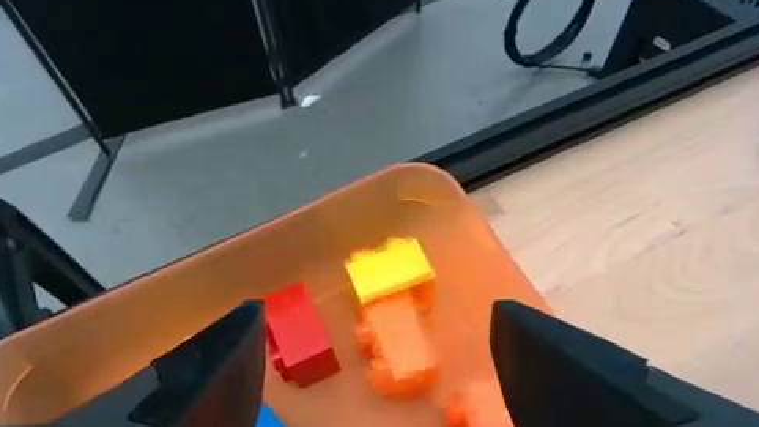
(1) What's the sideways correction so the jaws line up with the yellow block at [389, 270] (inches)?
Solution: 0.5 inches to the right
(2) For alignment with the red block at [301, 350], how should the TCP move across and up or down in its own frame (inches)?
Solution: 0.8 inches to the left, 2.0 inches down
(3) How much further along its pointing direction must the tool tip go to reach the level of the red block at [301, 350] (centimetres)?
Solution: 7.2 centimetres
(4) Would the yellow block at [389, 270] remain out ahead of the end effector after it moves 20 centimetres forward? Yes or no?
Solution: no
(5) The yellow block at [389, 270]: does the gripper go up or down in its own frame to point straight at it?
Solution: down
